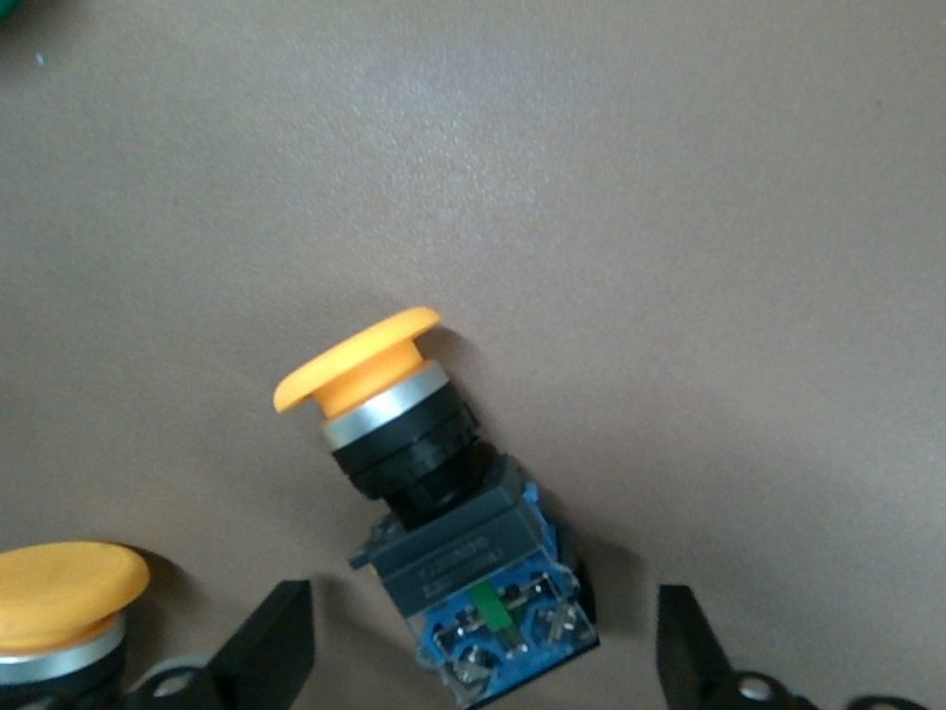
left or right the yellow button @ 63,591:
left
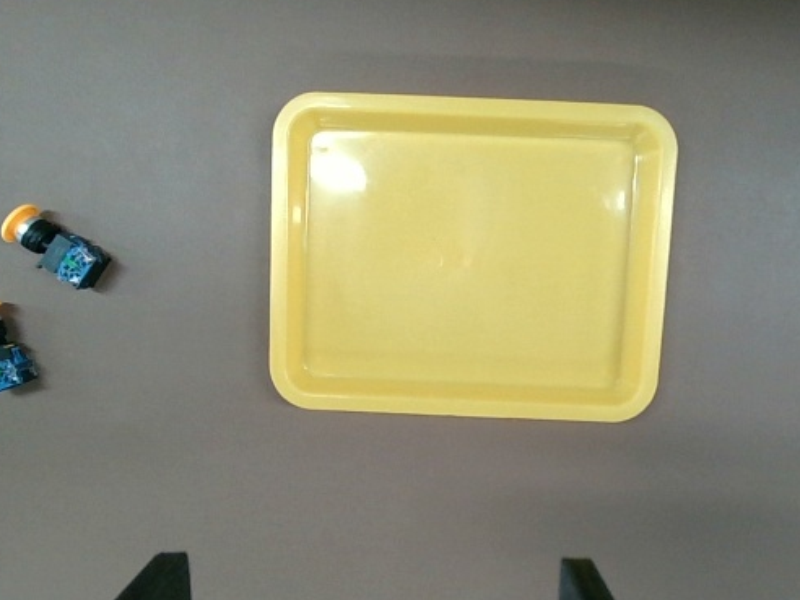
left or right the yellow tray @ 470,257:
right
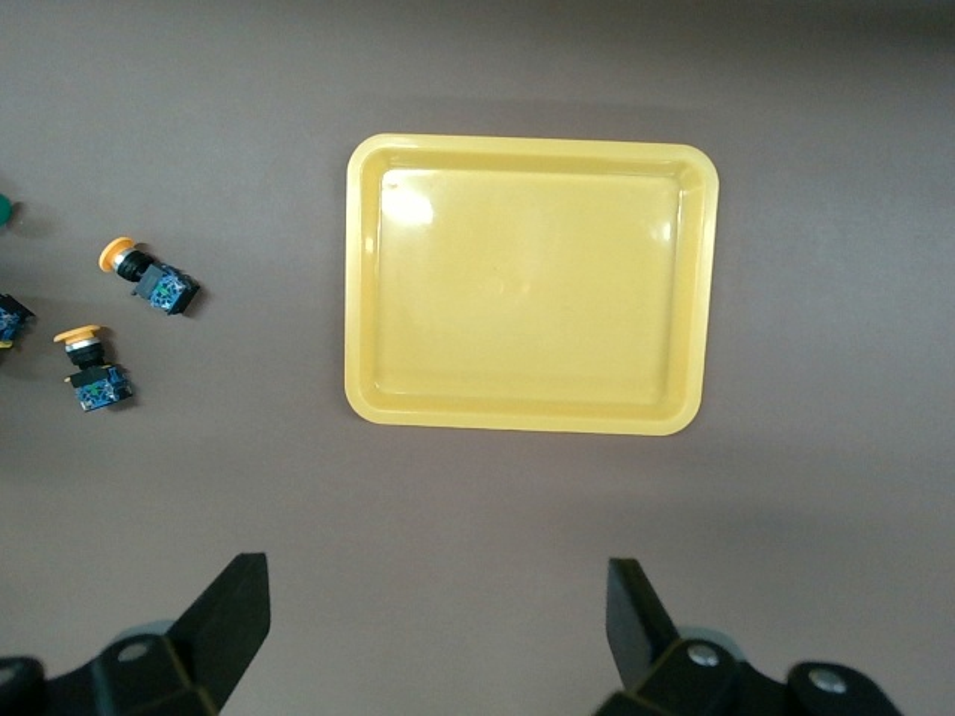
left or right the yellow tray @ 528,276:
right
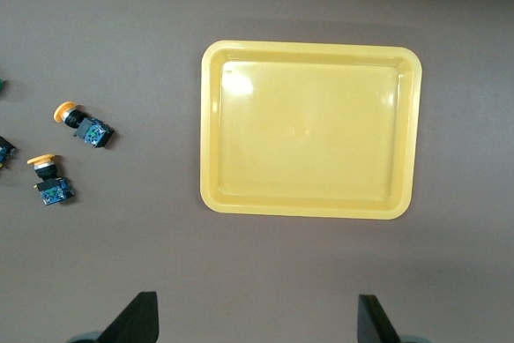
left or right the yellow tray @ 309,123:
right
